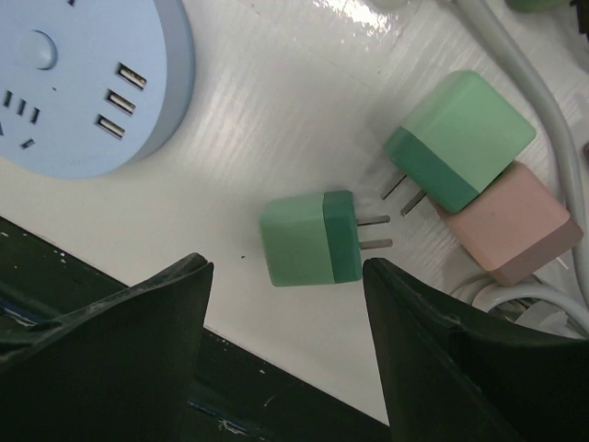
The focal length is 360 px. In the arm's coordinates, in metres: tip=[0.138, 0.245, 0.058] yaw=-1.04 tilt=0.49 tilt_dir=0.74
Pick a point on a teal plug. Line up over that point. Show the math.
Teal plug: at (309, 230)
Going straight down, the gripper lands at: (291, 242)
Error right in the picture ~ 0.009 m
Error up in the picture ~ 0.007 m
Picture right, in the arm's axes = (cos(yaw), sin(yaw)) = (cos(-1.04), sin(-1.04)) = (0.506, -0.862)
Picture up, in the arm's axes = (-sin(yaw), cos(yaw)) = (0.862, 0.506)
Move = error right * picture right + error up * picture up = 0.009 * (0.506, -0.862) + 0.007 * (0.862, 0.506) = (0.011, -0.004) m
Goal = tip + move = (0.138, 0.245) + (0.011, -0.004) = (0.149, 0.241) m
Length of the move = sqrt(0.011**2 + (-0.004)**2) = 0.012 m
Lined up to begin with (within 0.02 m)? 0.012 < 0.02, so yes
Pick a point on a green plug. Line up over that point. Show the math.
Green plug: at (463, 133)
Going straight down, the gripper lands at: (291, 242)
Error right in the picture ~ 0.068 m
Error up in the picture ~ 0.052 m
Picture right, in the arm's axes = (cos(yaw), sin(yaw)) = (cos(-1.04), sin(-1.04)) = (0.506, -0.862)
Picture up, in the arm's axes = (-sin(yaw), cos(yaw)) = (0.862, 0.506)
Move = error right * picture right + error up * picture up = 0.068 * (0.506, -0.862) + 0.052 * (0.862, 0.506) = (0.079, -0.032) m
Goal = tip + move = (0.138, 0.245) + (0.079, -0.032) = (0.217, 0.213) m
Length of the move = sqrt(0.079**2 + (-0.032)**2) = 0.085 m
Lined up to begin with (within 0.02 m)? 0.085 >= 0.02, so no
